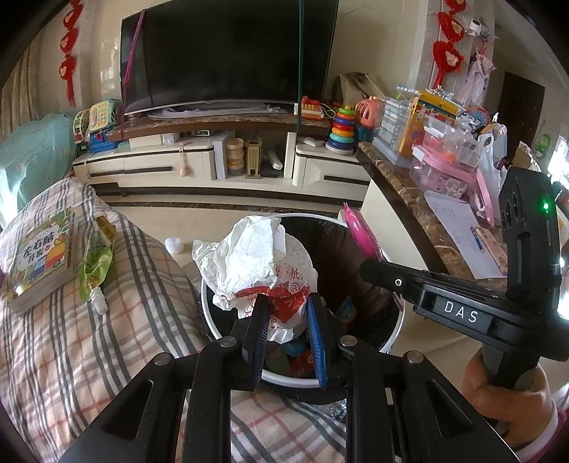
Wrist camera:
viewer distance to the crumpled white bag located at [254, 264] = 11.4 cm.
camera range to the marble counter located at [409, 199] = 48.8 cm.
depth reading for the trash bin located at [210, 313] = 17.1 cm.
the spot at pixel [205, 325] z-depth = 18.3 cm.
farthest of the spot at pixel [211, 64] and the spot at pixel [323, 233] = The spot at pixel [211, 64].
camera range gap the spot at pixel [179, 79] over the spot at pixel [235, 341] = 72.7 cm.
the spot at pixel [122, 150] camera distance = 88.1 cm.
